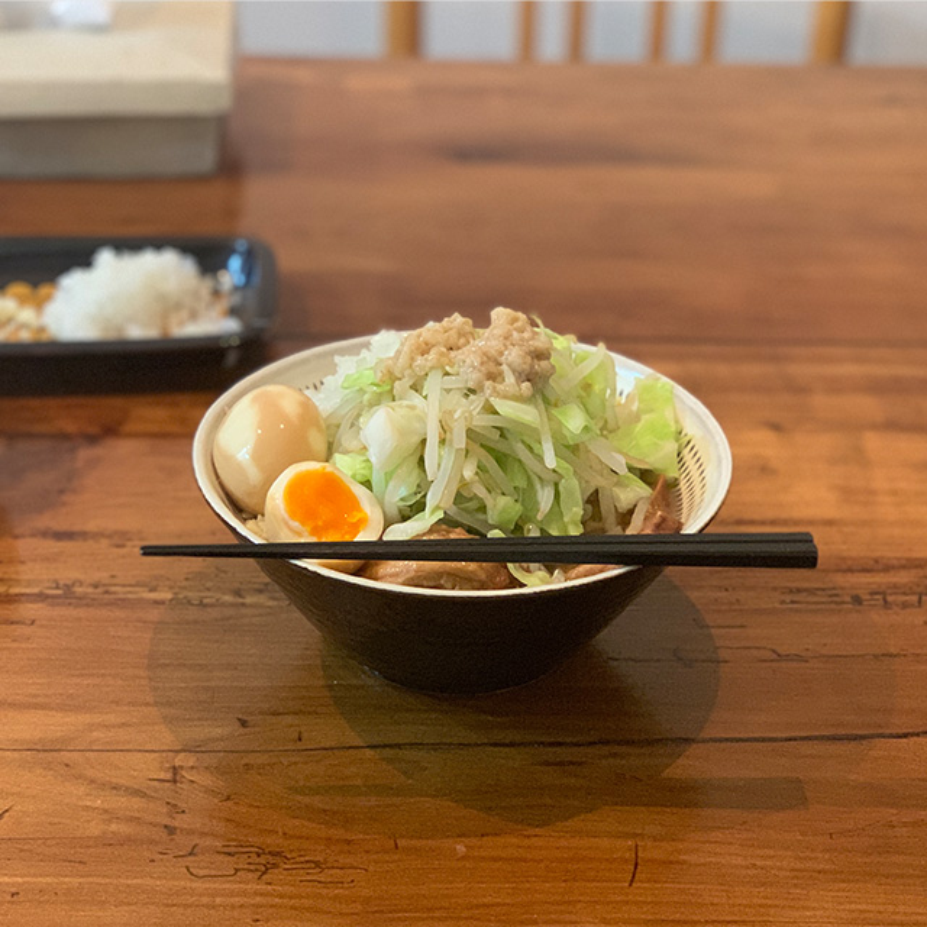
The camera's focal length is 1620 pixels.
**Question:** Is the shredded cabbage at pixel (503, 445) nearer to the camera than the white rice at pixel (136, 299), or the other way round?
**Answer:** The shredded cabbage

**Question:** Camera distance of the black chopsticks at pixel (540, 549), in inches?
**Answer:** 20.9 in

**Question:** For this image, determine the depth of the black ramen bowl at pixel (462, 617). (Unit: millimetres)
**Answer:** 528 mm

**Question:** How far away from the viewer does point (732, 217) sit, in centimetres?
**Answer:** 101.5 cm

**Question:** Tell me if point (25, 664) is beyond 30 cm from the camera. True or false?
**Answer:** True

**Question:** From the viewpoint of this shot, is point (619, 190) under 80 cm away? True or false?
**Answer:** False

